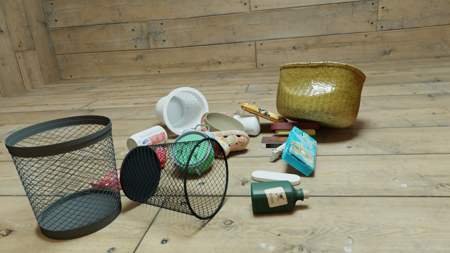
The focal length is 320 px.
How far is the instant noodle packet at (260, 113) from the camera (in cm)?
128.0
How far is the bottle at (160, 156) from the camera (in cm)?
107.4
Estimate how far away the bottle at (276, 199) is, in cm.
75.0
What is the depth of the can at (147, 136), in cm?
117.3
